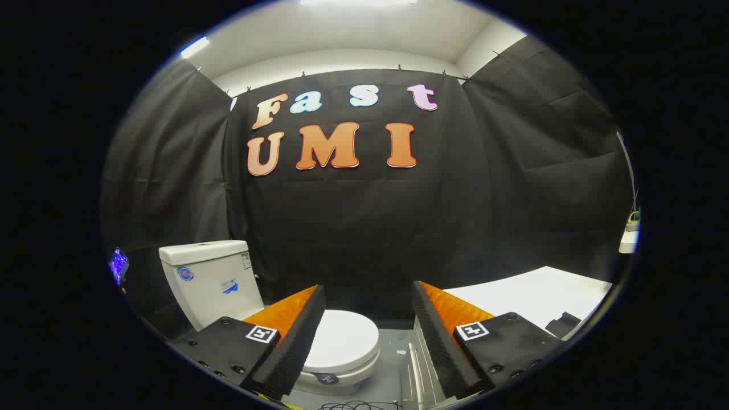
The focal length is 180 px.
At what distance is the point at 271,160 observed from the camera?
3.894 ft

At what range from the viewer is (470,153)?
1.041m

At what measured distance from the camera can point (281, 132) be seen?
1175 mm

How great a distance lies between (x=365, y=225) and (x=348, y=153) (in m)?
0.538

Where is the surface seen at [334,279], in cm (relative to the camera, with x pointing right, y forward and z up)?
(-24.5, 117.6, -56.7)

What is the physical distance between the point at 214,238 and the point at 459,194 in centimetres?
184.6

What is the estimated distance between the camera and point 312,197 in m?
1.161

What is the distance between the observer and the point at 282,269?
3.985ft

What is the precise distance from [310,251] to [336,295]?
42.9 cm

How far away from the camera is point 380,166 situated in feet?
3.647

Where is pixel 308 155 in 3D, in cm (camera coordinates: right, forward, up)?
(-41.3, 115.4, 41.5)

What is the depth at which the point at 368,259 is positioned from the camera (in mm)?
1142

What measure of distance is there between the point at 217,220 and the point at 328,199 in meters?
0.995

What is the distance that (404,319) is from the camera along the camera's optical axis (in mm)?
1154
